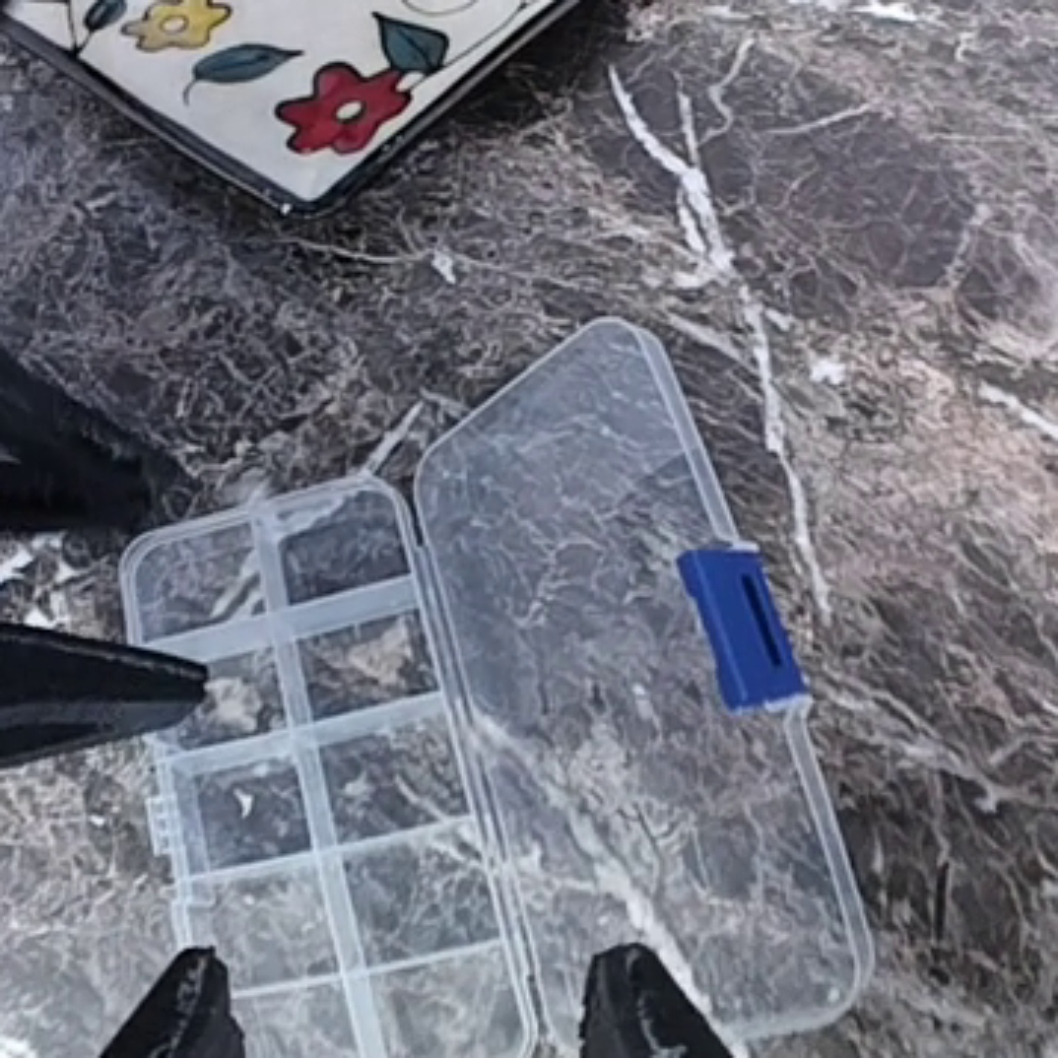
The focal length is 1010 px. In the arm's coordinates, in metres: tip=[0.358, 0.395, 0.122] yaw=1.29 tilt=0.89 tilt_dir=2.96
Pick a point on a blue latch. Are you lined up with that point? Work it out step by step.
Blue latch: pixel (763, 678)
Spot straight below the gripper: (482, 961)
Gap right in the image ≈ 0.049 m
Gap up in the image ≈ 0.041 m
Image right, in the arm's axes = (cos(yaw), sin(yaw)) = (cos(1.29), sin(1.29)) = (0.277, 0.961)
Image up, in the arm's axes = (-sin(yaw), cos(yaw)) = (-0.961, 0.277)
Move = gap right × image right + gap up × image up = 0.049 × (0.277, 0.961) + 0.041 × (-0.961, 0.277) = (-0.026, 0.058) m
New position = tip + move = (0.358, 0.395) + (-0.026, 0.058) = (0.332, 0.453) m
Length of the move = √((-0.026)² + 0.058²) = 0.064 m
Lined up (within 0.02 m)? 0.064 ≥ 0.02, so no
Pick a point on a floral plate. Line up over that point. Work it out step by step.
Floral plate: pixel (291, 33)
Spot straight below the gripper: (482, 961)
Gap right in the image ≈ -0.048 m
Gap up in the image ≈ 0.256 m
Image right, in the arm's axes = (cos(yaw), sin(yaw)) = (cos(1.29), sin(1.29)) = (0.277, 0.961)
Image up, in the arm's axes = (-sin(yaw), cos(yaw)) = (-0.961, 0.277)
Move = gap right × image right + gap up × image up = -0.048 × (0.277, 0.961) + 0.256 × (-0.961, 0.277) = (-0.259, 0.025) m
New position = tip + move = (0.358, 0.395) + (-0.259, 0.025) = (0.099, 0.420) m
Length of the move = √((-0.259)² + 0.025²) = 0.260 m
Lined up to begin with (within 0.02 m)? 0.260 ≥ 0.02, so no
